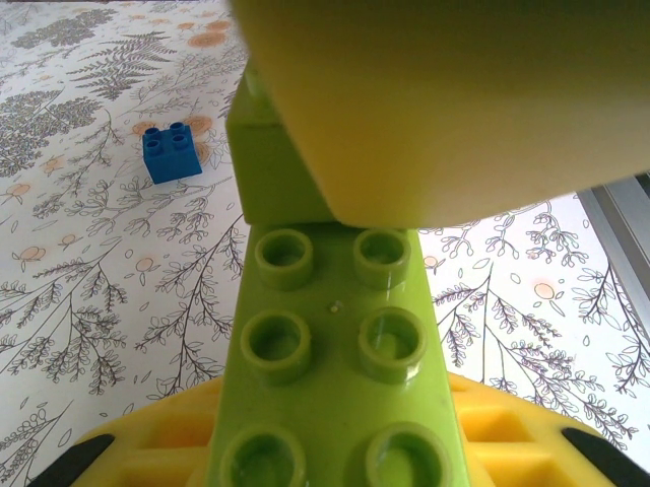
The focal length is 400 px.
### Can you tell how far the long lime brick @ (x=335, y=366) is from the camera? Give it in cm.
Around 5.3 centimetres.

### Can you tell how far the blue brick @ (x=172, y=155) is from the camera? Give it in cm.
Around 24.6 centimetres.

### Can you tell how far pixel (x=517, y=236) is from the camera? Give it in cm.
Around 21.2 centimetres.

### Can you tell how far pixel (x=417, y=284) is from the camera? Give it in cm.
Around 6.3 centimetres.

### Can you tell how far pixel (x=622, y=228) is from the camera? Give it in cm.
Around 21.4 centimetres.

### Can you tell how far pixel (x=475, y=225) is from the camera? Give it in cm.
Around 22.0 centimetres.

